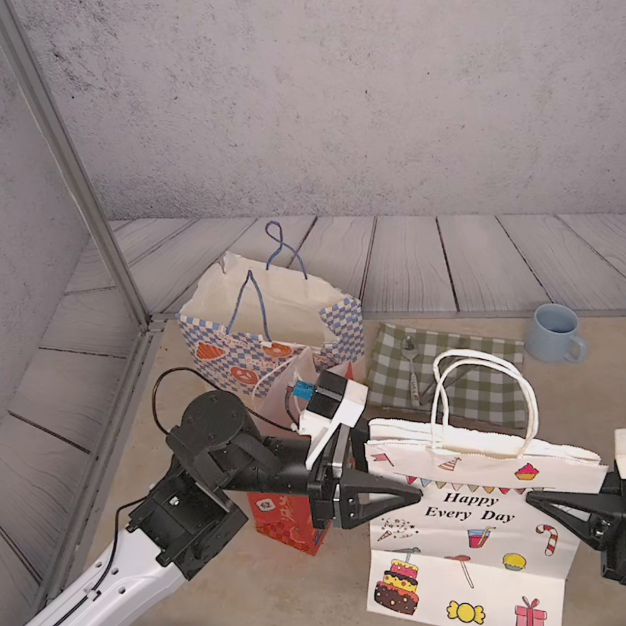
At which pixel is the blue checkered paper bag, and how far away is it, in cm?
(239, 317), 85.1 cm
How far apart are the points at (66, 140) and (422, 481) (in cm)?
87.0
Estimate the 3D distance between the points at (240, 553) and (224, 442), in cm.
51.0
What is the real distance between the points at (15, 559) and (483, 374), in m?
0.88
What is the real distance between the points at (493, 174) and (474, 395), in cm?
43.2
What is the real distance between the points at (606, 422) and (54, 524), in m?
1.03
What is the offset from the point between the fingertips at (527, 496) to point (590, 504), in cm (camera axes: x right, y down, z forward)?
4.3, -0.3, -3.8
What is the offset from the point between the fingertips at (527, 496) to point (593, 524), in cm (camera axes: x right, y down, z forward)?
5.4, 2.0, -2.0
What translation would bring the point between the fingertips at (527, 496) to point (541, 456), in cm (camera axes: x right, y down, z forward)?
-0.1, -4.6, -4.4
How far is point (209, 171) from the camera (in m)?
1.01
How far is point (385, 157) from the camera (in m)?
0.99
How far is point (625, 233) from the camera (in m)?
1.11
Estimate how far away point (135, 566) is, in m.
0.46
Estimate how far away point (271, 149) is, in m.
0.98
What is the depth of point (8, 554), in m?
0.81
